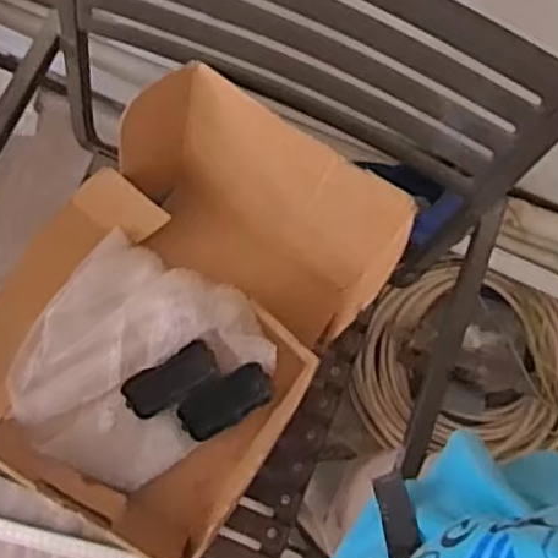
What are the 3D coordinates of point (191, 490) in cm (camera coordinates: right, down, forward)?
(-9.8, 23.4, 84.0)

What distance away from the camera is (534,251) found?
4.422ft

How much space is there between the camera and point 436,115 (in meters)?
0.653

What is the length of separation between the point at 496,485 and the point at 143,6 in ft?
1.608

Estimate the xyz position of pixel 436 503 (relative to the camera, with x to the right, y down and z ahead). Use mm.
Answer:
(110, 158, 538)

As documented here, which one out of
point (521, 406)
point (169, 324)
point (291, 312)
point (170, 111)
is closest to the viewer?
point (170, 111)

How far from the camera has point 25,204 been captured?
1.327 meters

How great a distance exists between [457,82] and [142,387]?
0.468 meters

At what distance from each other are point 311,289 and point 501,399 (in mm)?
513

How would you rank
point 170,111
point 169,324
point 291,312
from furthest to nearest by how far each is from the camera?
point 291,312 → point 169,324 → point 170,111

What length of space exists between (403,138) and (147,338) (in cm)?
36.4

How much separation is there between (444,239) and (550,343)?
0.526 metres

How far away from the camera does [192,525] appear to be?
838mm

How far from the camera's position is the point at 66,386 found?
85.7cm

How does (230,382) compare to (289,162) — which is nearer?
(289,162)

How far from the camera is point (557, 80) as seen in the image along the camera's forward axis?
0.556m

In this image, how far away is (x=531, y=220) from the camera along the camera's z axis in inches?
51.93

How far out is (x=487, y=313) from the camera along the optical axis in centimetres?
126.5

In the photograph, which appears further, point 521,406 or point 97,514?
point 521,406

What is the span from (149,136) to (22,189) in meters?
0.629

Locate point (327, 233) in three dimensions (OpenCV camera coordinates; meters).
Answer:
(0.056, -0.054, 0.884)

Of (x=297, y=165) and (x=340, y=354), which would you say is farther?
(x=340, y=354)

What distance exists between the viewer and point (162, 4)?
2.160 ft
